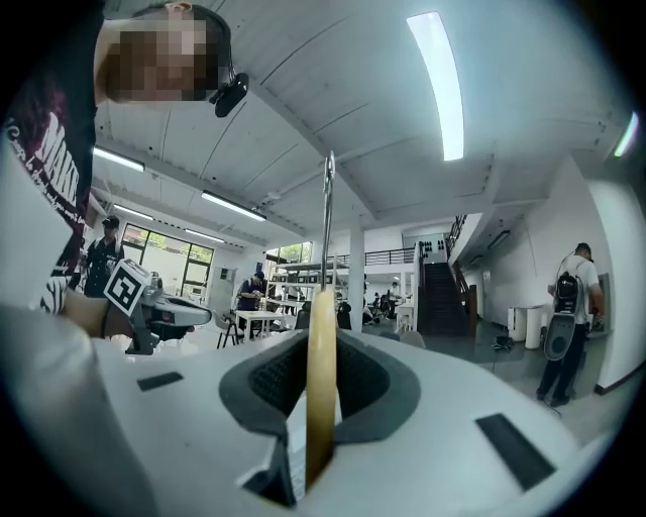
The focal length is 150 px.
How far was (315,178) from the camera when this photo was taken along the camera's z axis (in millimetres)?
2072

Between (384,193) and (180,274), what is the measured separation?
22.273 feet

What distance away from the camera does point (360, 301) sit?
2705 millimetres

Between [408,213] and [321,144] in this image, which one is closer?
[321,144]

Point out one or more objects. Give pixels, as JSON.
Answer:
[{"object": "hanger", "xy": [320, 384]}]

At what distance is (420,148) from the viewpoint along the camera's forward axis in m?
1.34

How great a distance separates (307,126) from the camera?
4.231 feet

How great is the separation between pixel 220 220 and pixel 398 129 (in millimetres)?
4281

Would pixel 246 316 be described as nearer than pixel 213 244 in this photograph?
Yes

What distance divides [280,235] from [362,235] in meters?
2.56

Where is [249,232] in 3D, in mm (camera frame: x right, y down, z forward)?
(-2233, -746, 4417)

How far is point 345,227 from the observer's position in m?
3.16

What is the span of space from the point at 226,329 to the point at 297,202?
2.57 meters

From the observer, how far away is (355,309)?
2.65 metres

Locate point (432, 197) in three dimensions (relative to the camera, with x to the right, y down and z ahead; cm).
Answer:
(182.6, -98.4, 210.2)

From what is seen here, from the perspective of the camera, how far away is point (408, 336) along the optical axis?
6.077 feet

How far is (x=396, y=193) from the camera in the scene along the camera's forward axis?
2.21 m

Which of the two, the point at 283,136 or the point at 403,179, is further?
the point at 403,179
